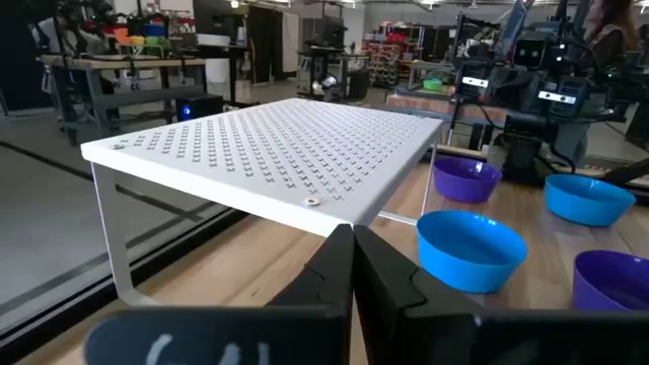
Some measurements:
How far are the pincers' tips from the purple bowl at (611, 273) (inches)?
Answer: ~16 inches
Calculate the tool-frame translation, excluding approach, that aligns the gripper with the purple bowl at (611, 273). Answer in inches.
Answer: right by 12 inches / down by 6 inches
